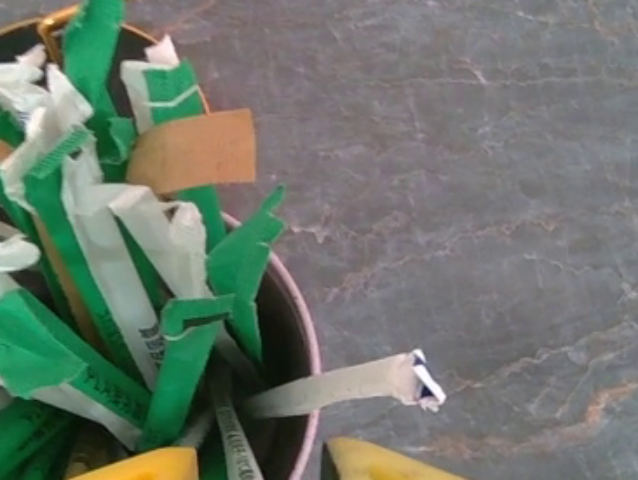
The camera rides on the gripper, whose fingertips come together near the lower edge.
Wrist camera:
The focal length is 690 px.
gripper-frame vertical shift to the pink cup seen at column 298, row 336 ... down by 40 mm
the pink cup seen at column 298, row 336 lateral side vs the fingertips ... right
